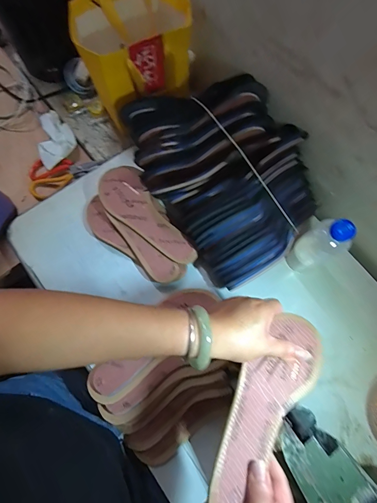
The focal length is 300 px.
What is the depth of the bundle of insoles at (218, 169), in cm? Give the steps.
Opposite edges: (135, 99), (250, 279)
Actual size across the line of sight ≈ 38.5 cm
Apparent size = sqrt((250 - 135)^2 + (279 - 99)^2) = 214 px
Distance from the camera = focal length * actual size / apparent size = 300 * 38.5 / 214 = 54.0 cm
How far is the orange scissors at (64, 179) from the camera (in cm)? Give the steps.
Opposite edges: (37, 200), (103, 160)
Actual size across the line of sight ≈ 17.1 cm
Apparent size = sqrt((103 - 37)^2 + (200 - 160)^2) = 77 px
Distance from the camera = focal length * actual size / apparent size = 300 * 17.1 / 77 = 66.6 cm
